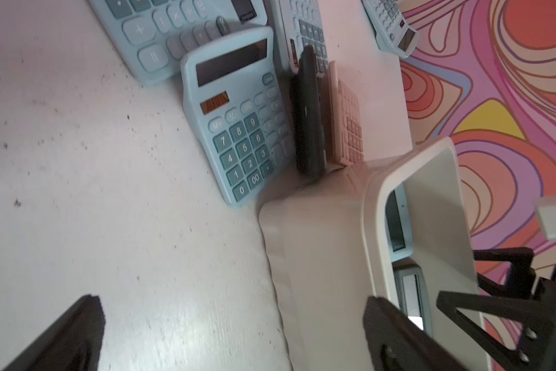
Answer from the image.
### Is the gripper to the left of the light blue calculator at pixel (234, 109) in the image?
no

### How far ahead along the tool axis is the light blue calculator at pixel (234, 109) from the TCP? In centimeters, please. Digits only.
18.6

